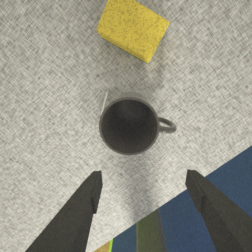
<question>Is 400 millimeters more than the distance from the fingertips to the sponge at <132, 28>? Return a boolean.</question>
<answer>True</answer>
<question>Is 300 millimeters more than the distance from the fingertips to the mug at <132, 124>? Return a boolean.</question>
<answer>True</answer>
